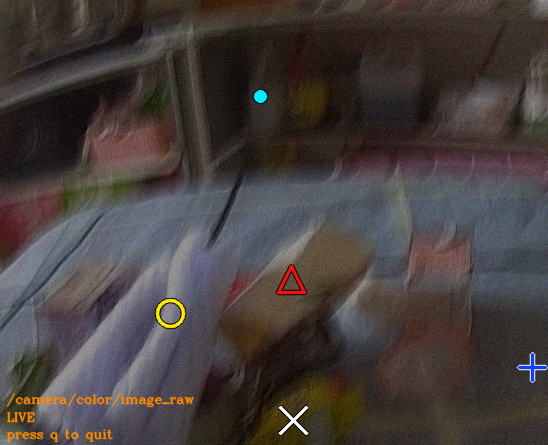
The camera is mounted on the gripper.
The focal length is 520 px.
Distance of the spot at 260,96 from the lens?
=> 1359 millimeters
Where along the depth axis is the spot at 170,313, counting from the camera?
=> 224 millimeters
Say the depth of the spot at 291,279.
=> 256 millimeters
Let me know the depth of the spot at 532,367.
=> 241 millimeters
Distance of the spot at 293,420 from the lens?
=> 203 millimeters
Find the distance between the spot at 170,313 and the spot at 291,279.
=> 64 millimeters
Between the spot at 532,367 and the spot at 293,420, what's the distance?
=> 135 millimeters
